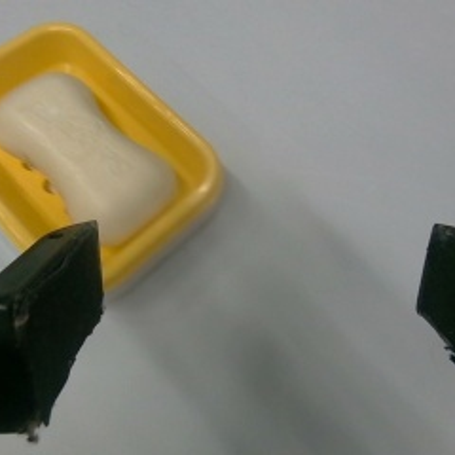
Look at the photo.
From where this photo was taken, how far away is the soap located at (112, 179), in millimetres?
176mm
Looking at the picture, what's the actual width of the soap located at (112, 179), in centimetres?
4cm
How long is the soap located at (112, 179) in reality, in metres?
0.09m
